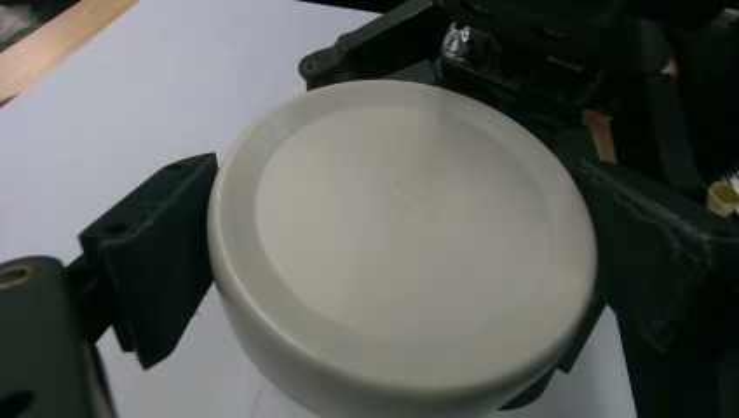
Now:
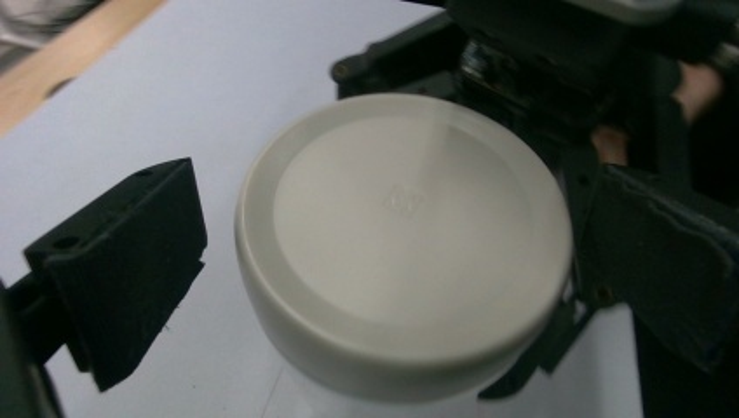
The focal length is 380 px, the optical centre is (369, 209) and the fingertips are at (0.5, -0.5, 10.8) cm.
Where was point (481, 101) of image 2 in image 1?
[466, 89]
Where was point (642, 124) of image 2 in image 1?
[630, 103]
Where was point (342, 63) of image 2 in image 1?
[312, 58]
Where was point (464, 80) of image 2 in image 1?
[445, 68]
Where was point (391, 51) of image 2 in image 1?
[364, 41]
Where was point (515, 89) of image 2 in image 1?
[501, 72]
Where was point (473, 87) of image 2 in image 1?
[456, 74]
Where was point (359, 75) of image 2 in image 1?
[330, 70]
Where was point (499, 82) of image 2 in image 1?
[483, 66]
